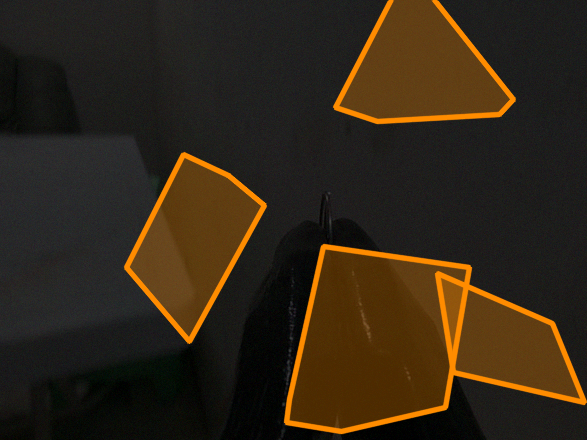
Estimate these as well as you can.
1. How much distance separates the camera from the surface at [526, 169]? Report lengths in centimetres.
17
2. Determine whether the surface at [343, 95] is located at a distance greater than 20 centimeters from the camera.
yep
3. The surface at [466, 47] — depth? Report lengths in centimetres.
20
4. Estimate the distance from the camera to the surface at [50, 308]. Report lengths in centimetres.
28
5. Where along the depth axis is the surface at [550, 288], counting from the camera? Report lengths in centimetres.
17
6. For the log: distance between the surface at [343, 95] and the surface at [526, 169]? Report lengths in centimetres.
17
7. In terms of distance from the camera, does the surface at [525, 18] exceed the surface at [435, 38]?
nope
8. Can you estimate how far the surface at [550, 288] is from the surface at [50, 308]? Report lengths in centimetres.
32
